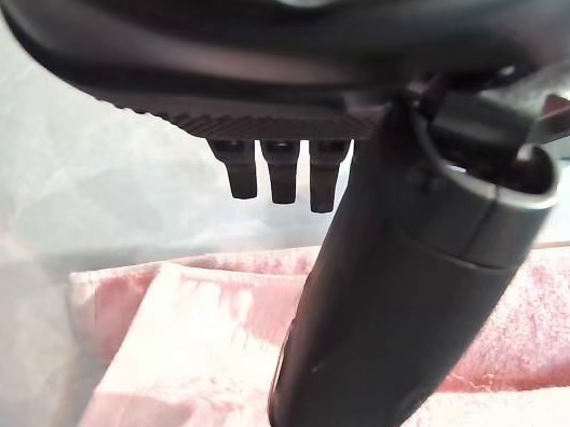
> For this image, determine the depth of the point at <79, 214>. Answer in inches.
9.7 in
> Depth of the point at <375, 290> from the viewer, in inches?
2.4 in
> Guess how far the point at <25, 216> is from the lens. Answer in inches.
9.9 in
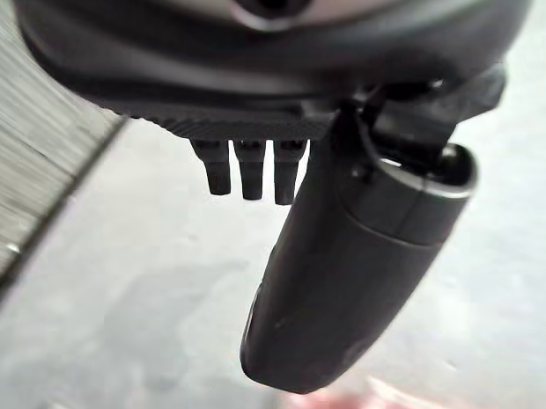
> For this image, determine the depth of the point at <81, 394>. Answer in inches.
11.2 in
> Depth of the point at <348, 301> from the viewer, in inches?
2.8 in
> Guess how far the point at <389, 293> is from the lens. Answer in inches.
2.7 in
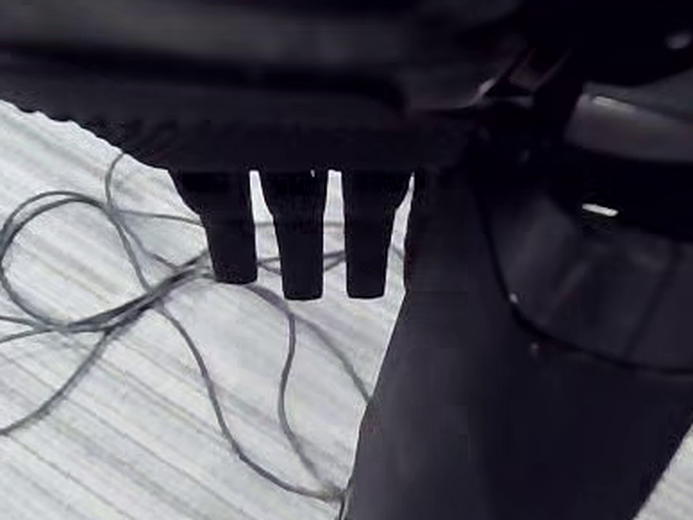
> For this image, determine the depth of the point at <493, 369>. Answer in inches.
2.4 in
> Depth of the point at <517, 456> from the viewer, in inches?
2.5 in
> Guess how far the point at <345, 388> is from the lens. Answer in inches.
26.5 in
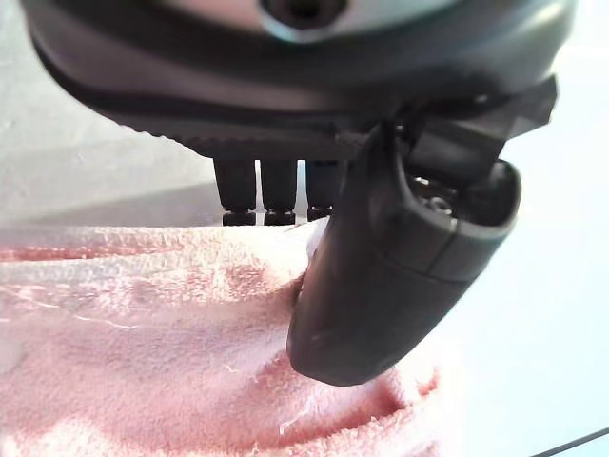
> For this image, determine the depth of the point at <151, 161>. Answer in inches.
6.9 in
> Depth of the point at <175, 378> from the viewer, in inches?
4.1 in
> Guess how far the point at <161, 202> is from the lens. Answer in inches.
6.9 in
